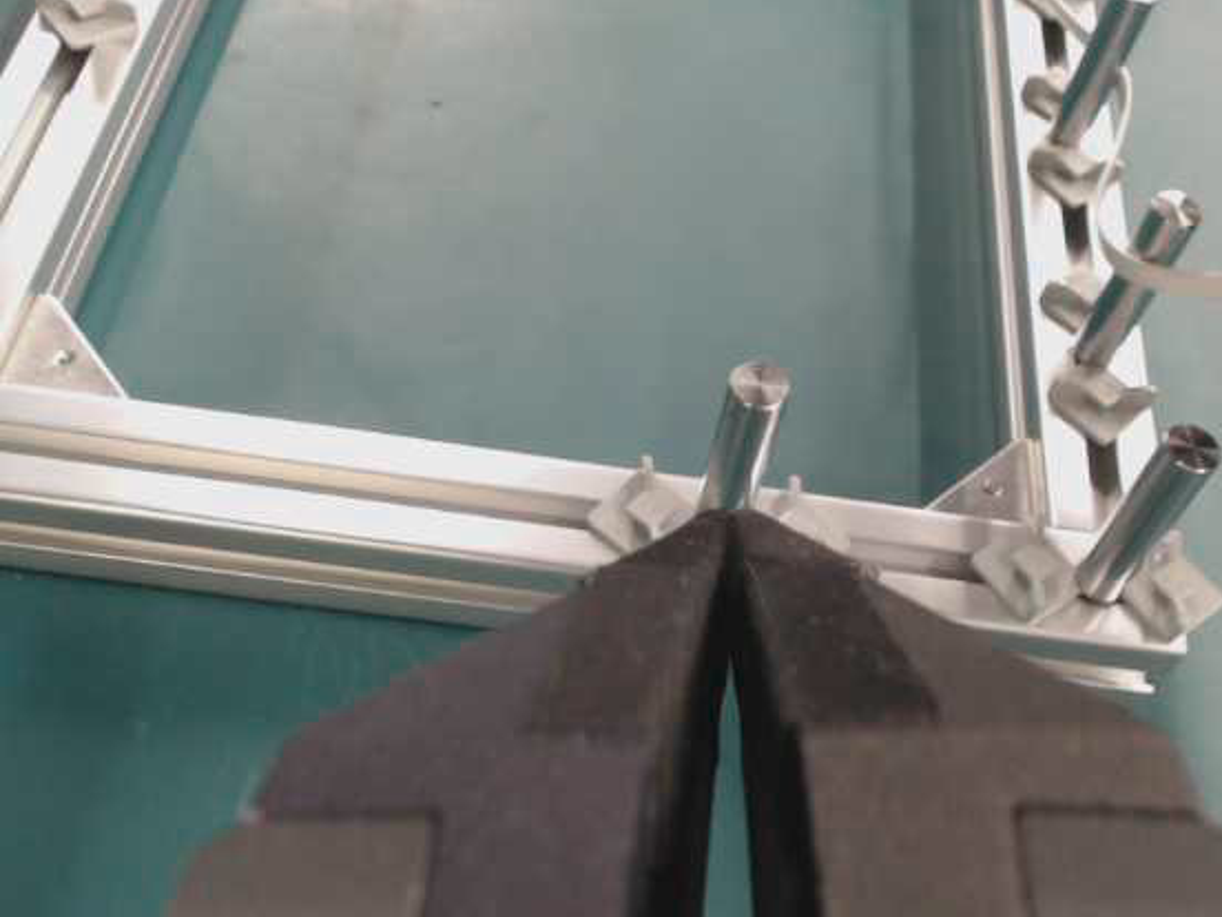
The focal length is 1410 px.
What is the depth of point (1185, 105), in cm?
47.2
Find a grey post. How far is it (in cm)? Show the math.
Pixel: (747, 428)
Edge pixels: (716, 431), (770, 445)
Size in the image = sqrt((770 - 716)**2 + (445 - 431)**2) = 56 px
Actual size ~ 1.1 cm
Distance = focal length * actual size / size in the image = 1410 * 1.1 / 56 = 27.7 cm
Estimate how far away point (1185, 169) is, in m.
0.453
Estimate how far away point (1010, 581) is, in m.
0.310
